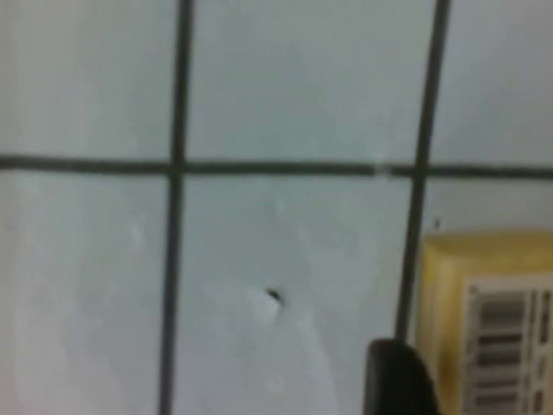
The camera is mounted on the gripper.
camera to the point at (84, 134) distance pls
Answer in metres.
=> 0.232 metres
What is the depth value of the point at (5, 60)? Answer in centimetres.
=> 22.3 centimetres
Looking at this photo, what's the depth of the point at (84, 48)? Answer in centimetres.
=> 22.5 centimetres
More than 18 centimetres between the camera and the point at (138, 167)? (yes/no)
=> yes
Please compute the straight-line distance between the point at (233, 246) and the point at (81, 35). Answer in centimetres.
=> 7.8 centimetres
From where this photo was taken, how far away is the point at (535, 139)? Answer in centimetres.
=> 25.6 centimetres
